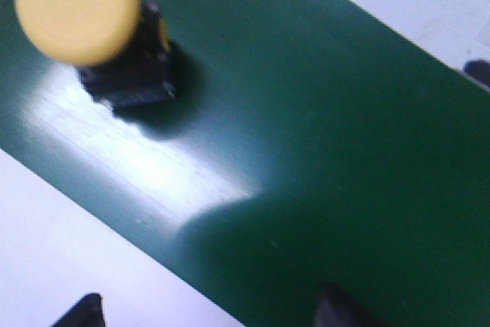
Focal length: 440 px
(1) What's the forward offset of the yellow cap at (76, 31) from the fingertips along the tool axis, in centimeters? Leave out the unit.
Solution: 4.4
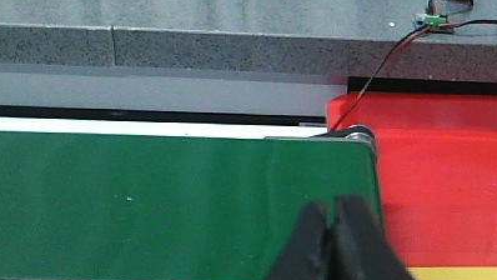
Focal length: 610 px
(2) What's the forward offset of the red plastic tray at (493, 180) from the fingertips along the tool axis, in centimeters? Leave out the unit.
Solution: 36.1
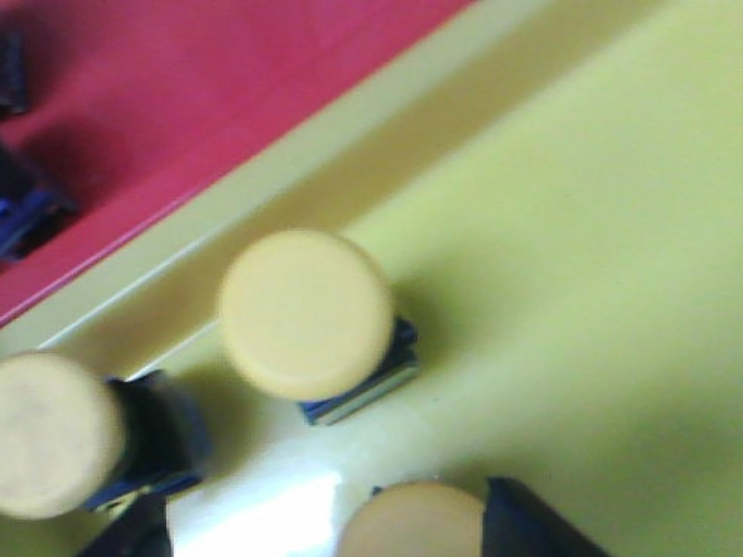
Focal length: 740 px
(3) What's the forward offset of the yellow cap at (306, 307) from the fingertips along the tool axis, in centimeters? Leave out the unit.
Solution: 5.3
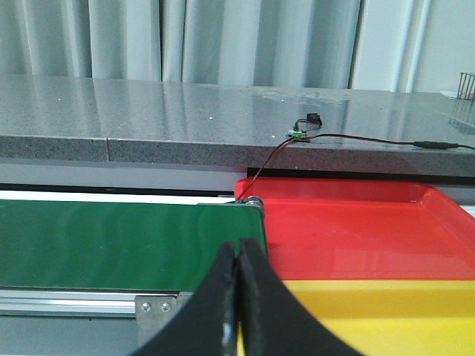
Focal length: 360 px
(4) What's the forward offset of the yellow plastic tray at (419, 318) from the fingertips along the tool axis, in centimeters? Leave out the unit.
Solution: 19.0
